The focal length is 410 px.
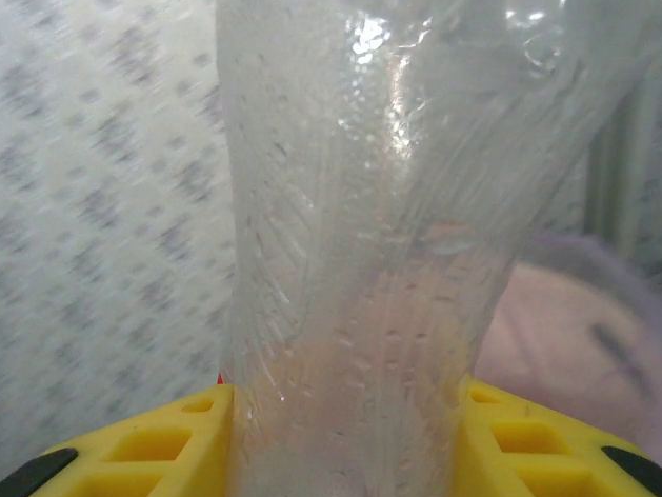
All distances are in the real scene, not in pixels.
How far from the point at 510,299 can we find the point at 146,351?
481 mm

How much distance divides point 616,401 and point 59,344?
656 millimetres

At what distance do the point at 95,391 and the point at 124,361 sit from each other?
0.087 m

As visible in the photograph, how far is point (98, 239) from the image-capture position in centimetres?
47.8

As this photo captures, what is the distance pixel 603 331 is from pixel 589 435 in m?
0.328

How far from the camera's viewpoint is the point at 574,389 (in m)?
0.396

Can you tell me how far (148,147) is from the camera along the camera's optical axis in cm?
42.1

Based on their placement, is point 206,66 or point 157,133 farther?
point 157,133

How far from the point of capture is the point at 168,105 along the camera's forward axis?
0.399 meters

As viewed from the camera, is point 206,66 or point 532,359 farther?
point 532,359

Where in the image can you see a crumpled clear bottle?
[341,207]

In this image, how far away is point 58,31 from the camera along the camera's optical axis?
0.362 meters

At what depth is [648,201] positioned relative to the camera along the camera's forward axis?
1.340ft

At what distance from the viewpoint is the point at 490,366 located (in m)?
0.460

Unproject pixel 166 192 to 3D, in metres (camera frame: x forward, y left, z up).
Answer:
(0.449, 0.179, 0.061)

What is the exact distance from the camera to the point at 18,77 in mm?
381

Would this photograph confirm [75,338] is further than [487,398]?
Yes

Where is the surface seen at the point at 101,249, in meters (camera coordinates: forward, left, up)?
(0.485, 0.272, -0.001)
